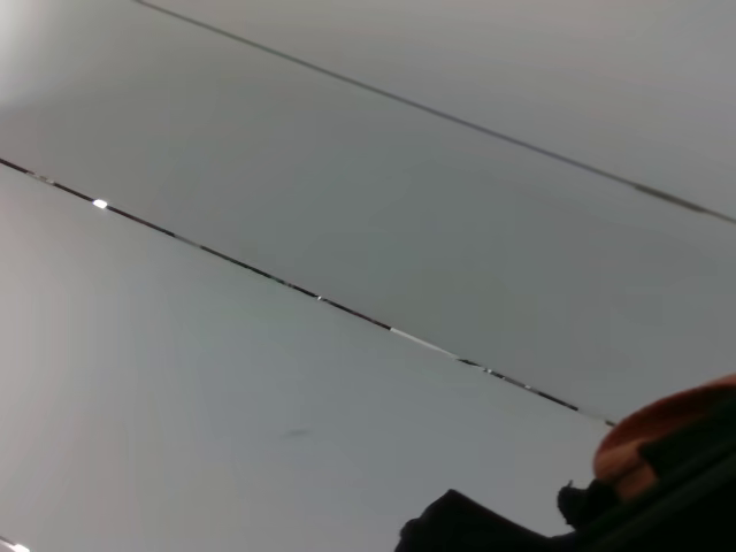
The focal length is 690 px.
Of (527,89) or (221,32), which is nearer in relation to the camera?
(527,89)

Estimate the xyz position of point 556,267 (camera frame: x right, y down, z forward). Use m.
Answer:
(0.165, -0.009, 0.638)

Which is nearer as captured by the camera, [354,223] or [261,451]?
[354,223]

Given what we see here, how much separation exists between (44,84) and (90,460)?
1.386ft

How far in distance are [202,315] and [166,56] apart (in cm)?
36.9

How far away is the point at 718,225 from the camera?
0.510 meters

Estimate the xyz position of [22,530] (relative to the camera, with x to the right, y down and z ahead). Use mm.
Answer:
(-387, 278, 769)

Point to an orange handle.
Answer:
(637, 435)

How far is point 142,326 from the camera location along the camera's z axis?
0.886 meters

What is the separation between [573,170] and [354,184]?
8.63 inches

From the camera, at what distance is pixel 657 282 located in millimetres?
593

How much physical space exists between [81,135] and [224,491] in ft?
1.463

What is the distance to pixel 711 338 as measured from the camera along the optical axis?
62.7 cm

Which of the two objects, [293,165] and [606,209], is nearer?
[606,209]

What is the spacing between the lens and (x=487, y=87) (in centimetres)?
49.4

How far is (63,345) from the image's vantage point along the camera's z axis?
869 millimetres

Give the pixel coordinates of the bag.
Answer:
(518, 535)

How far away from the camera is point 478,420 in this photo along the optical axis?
85.4 cm

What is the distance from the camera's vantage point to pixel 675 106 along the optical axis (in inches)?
17.33
